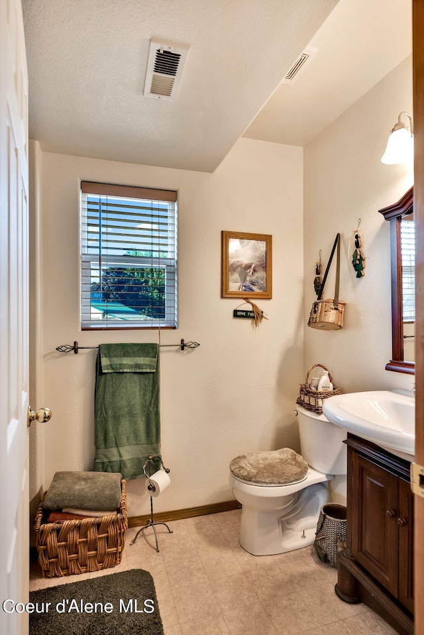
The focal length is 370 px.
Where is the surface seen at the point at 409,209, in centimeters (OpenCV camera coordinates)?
(98, -53, 181)

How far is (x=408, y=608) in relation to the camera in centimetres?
139

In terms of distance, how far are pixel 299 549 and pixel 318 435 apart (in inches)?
26.1

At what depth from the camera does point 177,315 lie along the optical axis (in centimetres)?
245

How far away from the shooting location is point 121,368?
226 centimetres

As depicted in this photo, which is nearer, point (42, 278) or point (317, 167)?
point (42, 278)

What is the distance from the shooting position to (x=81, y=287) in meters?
2.27

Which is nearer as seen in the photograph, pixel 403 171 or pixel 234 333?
pixel 403 171

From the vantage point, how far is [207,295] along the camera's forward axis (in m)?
2.49

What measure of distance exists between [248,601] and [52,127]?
8.29ft

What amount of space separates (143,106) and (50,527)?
2.10 m

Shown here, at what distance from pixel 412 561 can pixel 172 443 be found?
1465mm

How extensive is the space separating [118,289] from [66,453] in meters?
1.06

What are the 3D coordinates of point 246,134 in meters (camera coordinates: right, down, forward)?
(0.24, -1.28, 2.55)

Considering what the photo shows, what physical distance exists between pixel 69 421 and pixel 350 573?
1.69 metres

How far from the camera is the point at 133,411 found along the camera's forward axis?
7.51 feet

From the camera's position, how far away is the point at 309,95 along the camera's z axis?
2.14 m

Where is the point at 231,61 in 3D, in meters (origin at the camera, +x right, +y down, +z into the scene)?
(0.08, -0.99, 1.42)

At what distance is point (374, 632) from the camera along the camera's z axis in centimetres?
154

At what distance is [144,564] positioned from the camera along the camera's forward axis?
198 centimetres
